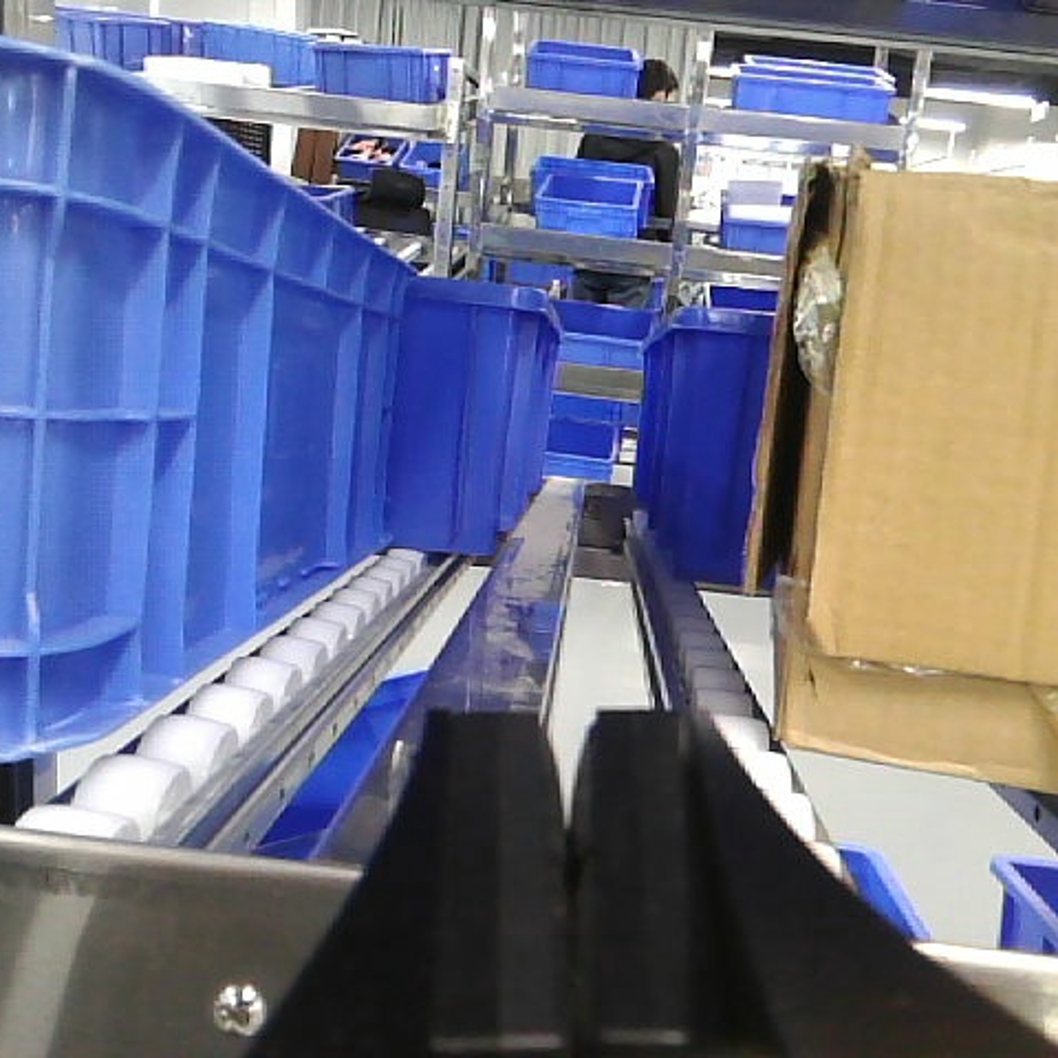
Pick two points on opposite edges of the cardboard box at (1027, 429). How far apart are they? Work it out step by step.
True size: about 19.0 cm
Edges: (1002, 783), (1045, 185)
Size in pixels = sqrt((1045 - 1002)^2 + (783 - 185)^2) = 600 px
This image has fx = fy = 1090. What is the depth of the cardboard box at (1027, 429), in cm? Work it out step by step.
Distance from the camera = focal length * true size / size in pixels = 1090 * 19.0 / 600 = 34.5 cm
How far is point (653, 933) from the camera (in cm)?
8.2
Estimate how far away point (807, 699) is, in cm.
36.8
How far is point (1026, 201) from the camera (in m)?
0.340
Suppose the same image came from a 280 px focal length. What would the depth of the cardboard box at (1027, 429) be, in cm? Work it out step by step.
Distance from the camera = focal length * true size / size in pixels = 280 * 19.0 / 600 = 8.9 cm
